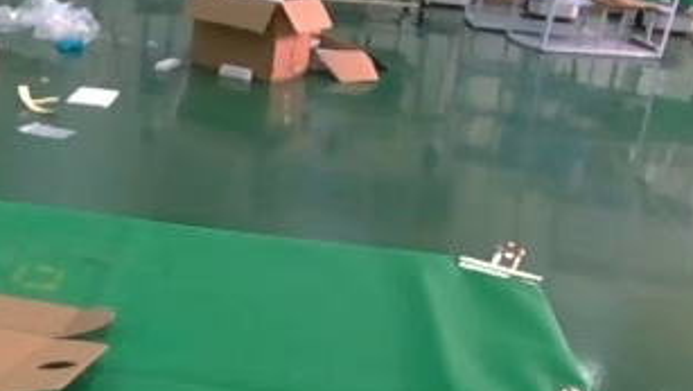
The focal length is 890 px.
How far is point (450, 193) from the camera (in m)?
3.398
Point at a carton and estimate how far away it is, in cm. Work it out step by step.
Location: (253, 32)
Opposite edges: (192, 28), (313, 42)
Apparent span = √((313 - 192)² + (42 - 28)²) = 122 px
True span ≈ 66.0 cm
Distance from the camera = focal length · true span / apparent span = 890 · 66.0 / 122 = 481.5 cm
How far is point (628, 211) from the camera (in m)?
3.403
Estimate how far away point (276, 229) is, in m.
2.941
